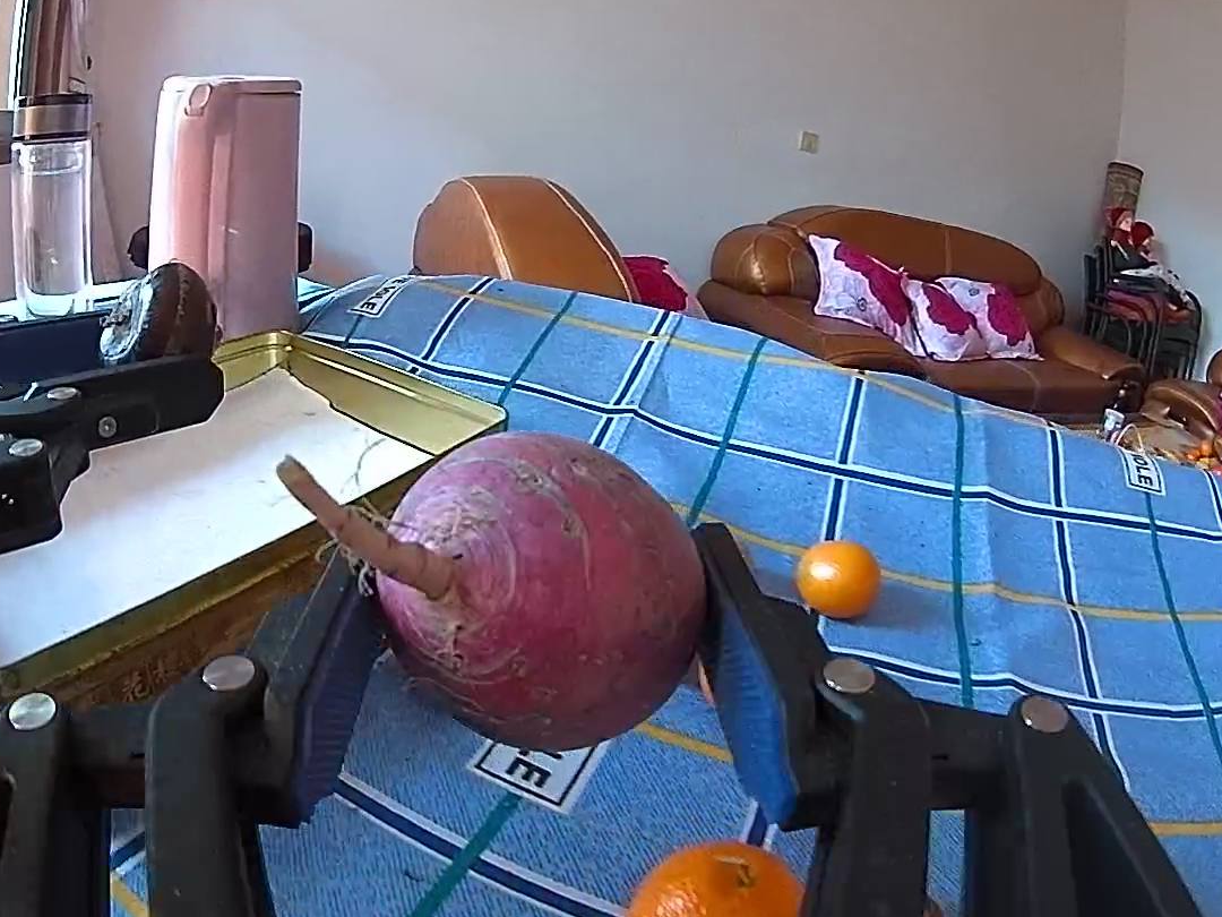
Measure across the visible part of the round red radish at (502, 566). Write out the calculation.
Physical span ≈ 4.3 cm
Edges: (388, 641), (640, 477)
Span in pixels = √((640 − 388)² + (641 − 477)²) = 301 px
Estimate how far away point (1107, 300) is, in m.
2.845
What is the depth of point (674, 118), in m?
2.655
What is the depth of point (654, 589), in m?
0.089
